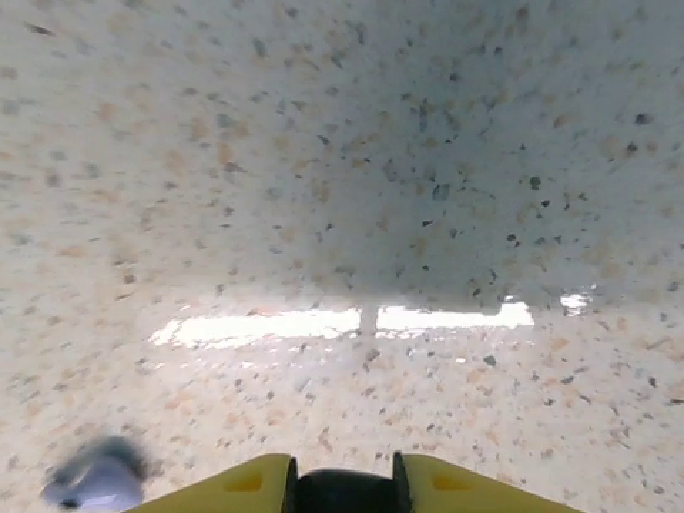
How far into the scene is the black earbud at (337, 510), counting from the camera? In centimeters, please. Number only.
8.5
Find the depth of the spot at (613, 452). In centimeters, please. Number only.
12.6
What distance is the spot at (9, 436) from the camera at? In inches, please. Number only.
6.0
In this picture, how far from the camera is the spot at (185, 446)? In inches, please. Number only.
5.7
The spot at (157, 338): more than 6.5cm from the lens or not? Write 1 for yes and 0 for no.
1
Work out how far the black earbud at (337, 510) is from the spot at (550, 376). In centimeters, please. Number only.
6.0
